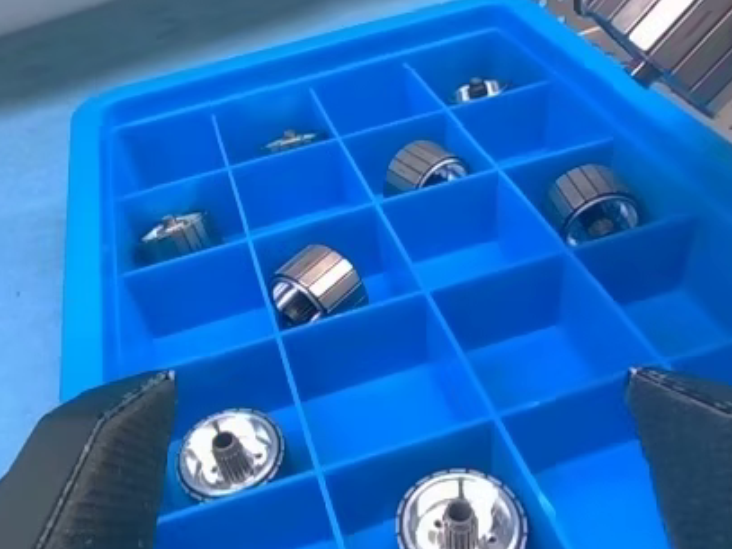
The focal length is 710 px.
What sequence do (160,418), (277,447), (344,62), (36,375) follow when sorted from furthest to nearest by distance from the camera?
(344,62) > (36,375) > (277,447) > (160,418)

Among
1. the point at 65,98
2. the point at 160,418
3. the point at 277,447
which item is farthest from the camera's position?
the point at 65,98

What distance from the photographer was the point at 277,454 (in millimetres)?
209

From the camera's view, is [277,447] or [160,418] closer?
[160,418]

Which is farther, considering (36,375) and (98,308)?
(36,375)

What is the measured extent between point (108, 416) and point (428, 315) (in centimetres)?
16.6

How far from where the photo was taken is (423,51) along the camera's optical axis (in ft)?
1.191

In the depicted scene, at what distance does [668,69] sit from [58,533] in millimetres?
135

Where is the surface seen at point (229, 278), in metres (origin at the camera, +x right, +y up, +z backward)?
(-0.054, -0.002, -0.277)

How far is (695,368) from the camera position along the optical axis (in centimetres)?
20.8

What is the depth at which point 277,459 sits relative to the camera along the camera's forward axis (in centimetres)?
20.8

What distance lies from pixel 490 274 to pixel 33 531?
7.69 inches

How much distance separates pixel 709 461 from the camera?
0.083m

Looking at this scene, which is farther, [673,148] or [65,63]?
[65,63]

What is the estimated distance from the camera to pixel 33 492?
0.066m

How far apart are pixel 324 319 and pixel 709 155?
0.143 m

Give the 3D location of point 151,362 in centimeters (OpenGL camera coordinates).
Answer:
(-8.2, -3.4, -26.4)

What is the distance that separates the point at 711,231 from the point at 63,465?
0.234 metres

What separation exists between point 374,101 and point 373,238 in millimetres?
110

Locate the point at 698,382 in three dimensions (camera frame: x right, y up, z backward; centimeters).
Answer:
(4.4, -1.4, -9.3)

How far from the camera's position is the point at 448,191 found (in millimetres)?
284

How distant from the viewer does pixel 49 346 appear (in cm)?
29.6

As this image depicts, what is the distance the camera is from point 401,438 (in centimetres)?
23.1
